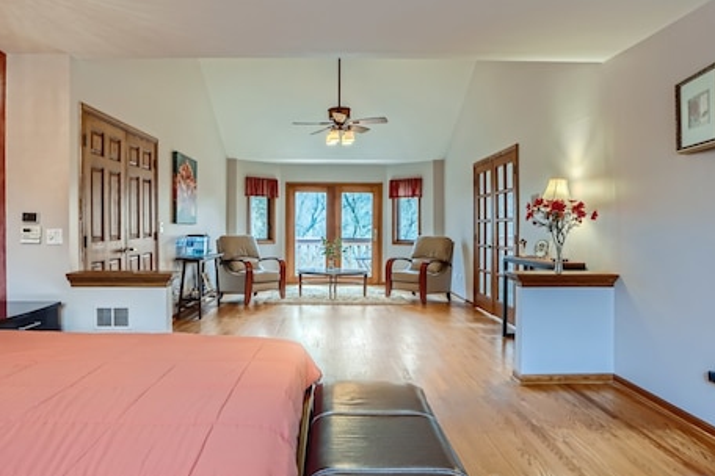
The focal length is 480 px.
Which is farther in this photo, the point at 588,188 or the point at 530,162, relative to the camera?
the point at 530,162

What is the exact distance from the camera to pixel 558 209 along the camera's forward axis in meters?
3.78

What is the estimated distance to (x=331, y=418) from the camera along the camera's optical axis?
5.56ft

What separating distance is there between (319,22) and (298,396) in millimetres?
2171

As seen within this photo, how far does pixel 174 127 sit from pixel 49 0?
3.36m

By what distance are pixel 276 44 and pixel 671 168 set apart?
2.62 m

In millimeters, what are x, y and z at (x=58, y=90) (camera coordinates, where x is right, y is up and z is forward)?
(-2079, 1031, 3166)

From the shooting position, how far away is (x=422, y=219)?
8875 millimetres

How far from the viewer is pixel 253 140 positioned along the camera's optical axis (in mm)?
8047

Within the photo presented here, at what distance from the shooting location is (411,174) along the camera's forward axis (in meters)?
8.90

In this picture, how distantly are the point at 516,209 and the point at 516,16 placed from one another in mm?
2933

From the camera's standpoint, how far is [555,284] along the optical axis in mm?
3601

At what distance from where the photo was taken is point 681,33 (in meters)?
2.92

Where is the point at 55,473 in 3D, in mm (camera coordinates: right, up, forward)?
(-641, -498, 1017)

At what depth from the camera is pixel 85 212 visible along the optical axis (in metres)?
3.55

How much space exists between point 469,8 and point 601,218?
2069 mm

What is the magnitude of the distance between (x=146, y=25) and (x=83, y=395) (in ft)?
7.47

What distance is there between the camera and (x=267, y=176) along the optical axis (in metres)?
9.03

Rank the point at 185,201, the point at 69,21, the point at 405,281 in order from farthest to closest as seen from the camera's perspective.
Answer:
the point at 405,281 > the point at 185,201 > the point at 69,21

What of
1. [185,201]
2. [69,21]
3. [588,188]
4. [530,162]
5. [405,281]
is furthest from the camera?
[405,281]

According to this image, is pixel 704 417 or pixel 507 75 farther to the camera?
pixel 507 75

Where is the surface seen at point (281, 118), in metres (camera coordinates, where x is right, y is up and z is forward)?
(-1.22, 1.92, 7.53)

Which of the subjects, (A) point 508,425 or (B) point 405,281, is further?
(B) point 405,281
